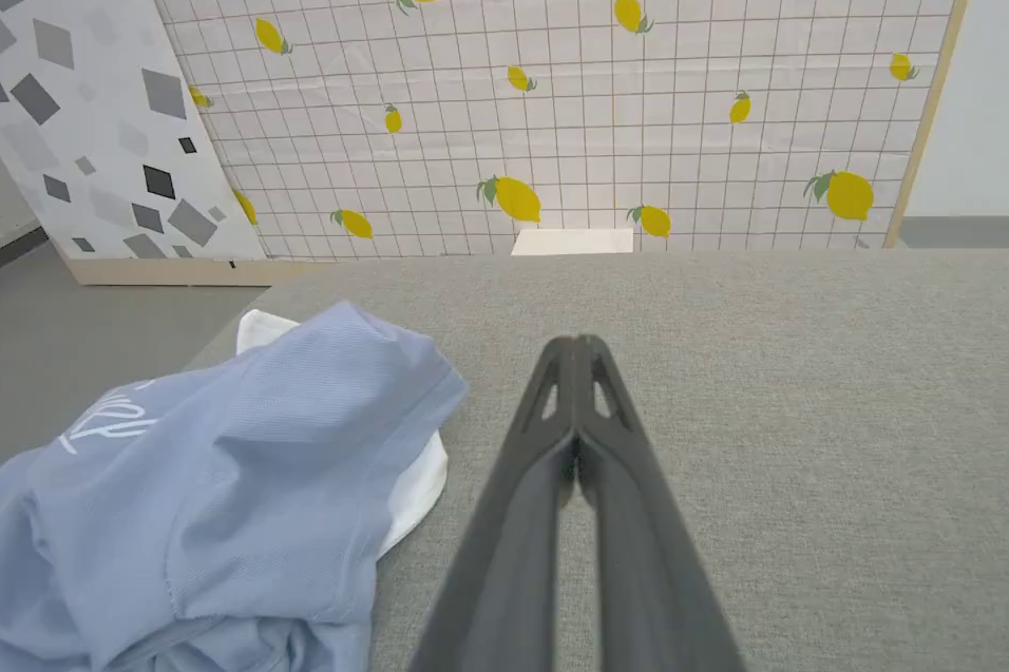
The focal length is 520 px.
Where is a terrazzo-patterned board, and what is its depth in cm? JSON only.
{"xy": [660, 84], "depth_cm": 82.9}
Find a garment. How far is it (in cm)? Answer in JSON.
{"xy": [149, 583], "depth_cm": 15.4}
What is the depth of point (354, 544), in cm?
20.8
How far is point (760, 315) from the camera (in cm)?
36.2
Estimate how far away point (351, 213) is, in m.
1.040
